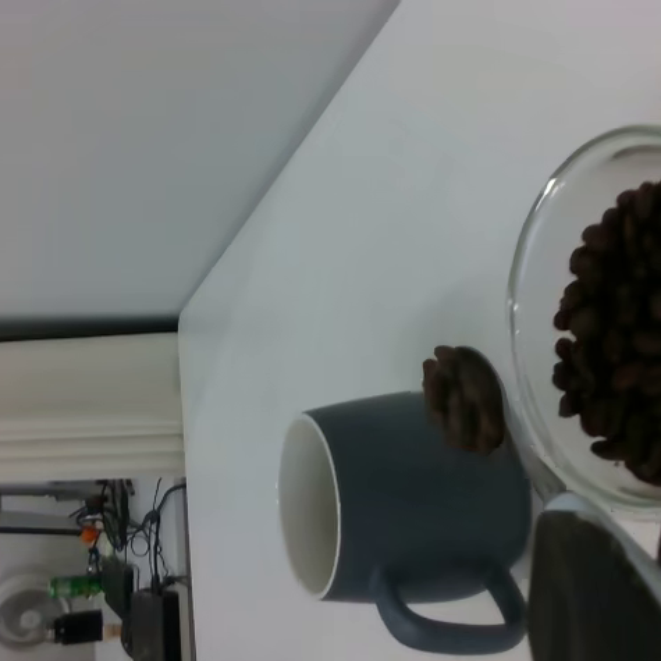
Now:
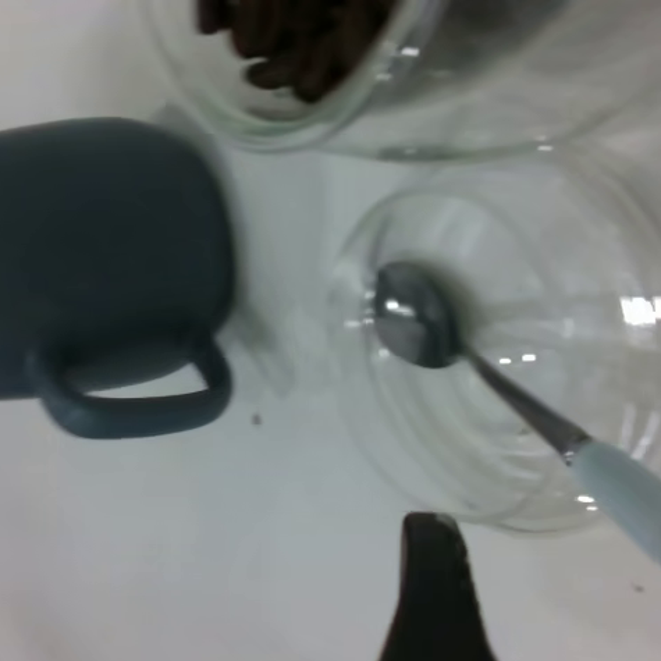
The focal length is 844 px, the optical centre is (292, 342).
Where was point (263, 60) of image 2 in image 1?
[602, 439]
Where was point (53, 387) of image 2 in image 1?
[390, 601]
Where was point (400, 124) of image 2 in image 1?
out of view
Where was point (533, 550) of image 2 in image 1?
out of view
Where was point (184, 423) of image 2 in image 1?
[486, 647]
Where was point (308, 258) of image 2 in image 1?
hidden
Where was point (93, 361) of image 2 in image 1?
[417, 583]
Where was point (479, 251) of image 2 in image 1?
out of view
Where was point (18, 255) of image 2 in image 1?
[376, 499]
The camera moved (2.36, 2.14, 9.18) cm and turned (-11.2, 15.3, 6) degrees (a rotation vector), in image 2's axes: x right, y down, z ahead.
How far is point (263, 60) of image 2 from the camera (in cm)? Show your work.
In image 1: (602, 439)
Lens distortion: small
Without the rotation = (602, 439) rotated by (11.2, -15.3, -6) degrees = (363, 252)
Shift in y = 252 - 60 = 192 px
Pixels from centre = 252 - 342 = -90 px
Depth = (focal length * move down - pixels from centre * move ahead) / shift = (844 * 2.14 - (-90) * 9.18) / 192 = (1806.16 - (-826.2)) / 192 = 2632.36 / 192 = 13.7 cm
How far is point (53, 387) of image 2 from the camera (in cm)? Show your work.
In image 1: (390, 601)
Lens distortion: small
Without the rotation = (390, 601) rotated by (11.2, -15.3, -6) degrees = (181, 429)
Shift in x = 181 - 53 = 128 px
Pixels from centre = 181 - 292 = -111 px
Depth = (focal length * move right - pixels from centre * move ahead) / shift = (844 * 2.36 - (-111) * 9.18) / 128 = (1991.84 - (-1018.98)) / 128 = 3010.82 / 128 = 23.5 cm
